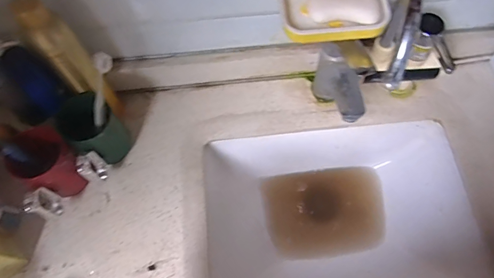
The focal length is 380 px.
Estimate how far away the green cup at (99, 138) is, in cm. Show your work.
Endpoints: (67, 100), (121, 161)
Physical size ≈ 12.0 cm
Apparent size = √((121 − 67)² + (161 − 100)²) = 81 px
Distance from the camera = focal length × physical size ÷ apparent size = 380 × 12.0 ÷ 81 = 56.3 cm
